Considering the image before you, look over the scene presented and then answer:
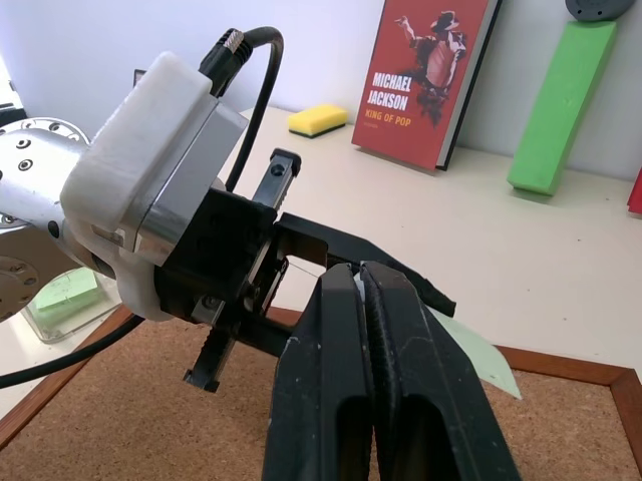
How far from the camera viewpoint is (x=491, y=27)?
52.9 centimetres

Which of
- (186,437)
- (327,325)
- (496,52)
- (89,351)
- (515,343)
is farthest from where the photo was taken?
(496,52)

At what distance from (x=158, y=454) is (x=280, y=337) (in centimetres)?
13.6

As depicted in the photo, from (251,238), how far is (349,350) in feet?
0.281

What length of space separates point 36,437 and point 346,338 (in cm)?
28.8

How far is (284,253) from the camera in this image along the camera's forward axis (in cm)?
17.1

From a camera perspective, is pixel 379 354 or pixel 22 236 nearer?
pixel 379 354

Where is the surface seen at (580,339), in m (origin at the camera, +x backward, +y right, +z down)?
(-0.304, 0.206, 0.077)

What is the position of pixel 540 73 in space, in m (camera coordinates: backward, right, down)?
(-0.550, 0.317, -0.235)

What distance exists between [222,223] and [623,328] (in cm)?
33.5

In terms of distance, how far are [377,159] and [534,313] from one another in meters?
0.371

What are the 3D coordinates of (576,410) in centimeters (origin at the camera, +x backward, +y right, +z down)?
(-24.1, 16.1, 10.6)

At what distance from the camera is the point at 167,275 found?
0.471 feet

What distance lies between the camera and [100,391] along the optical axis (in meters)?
0.280

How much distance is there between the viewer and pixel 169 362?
295mm

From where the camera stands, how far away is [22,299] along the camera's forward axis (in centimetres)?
17.6

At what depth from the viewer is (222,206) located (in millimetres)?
140

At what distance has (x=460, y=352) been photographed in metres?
0.066

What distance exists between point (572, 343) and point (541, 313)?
0.035 m

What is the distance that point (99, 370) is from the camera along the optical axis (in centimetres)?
29.7

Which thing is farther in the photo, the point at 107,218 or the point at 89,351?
the point at 89,351

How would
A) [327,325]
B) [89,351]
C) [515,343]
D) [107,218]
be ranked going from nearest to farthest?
[327,325], [107,218], [89,351], [515,343]
